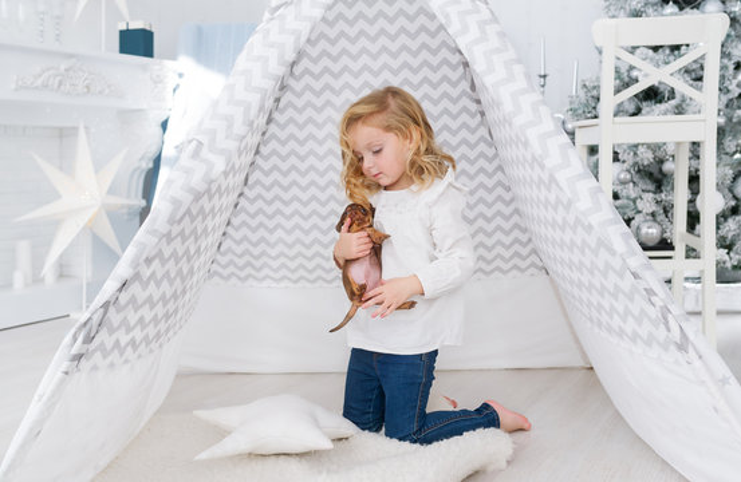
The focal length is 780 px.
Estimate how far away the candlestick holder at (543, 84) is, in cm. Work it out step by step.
Edge pixels: (540, 73), (543, 94)
Real span ~ 9.6 cm
Span in the image = sqrt((543 - 540)**2 + (94 - 73)**2) = 21 px
Distance from the camera = focal length * real span / span in the image = 780 * 9.6 / 21 = 356.6 cm
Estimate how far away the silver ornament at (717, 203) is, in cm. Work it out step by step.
Edge pixels: (695, 202), (725, 202)
Real span ~ 10.8 cm
Span in the image = 725 - 695 = 30 px
Distance from the camera = focal length * real span / span in the image = 780 * 10.8 / 30 = 280.8 cm
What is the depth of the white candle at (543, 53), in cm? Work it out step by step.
Edge pixels: (544, 38), (542, 75)
Real span ~ 16.5 cm
Span in the image = sqrt((544 - 542)**2 + (75 - 38)**2) = 37 px
Distance from the camera = focal length * real span / span in the image = 780 * 16.5 / 37 = 347.8 cm
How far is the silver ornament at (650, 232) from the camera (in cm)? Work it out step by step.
Edge pixels: (649, 220), (649, 247)
Real span ~ 9.8 cm
Span in the image = 247 - 220 = 27 px
Distance from the camera = focal length * real span / span in the image = 780 * 9.8 / 27 = 283.1 cm
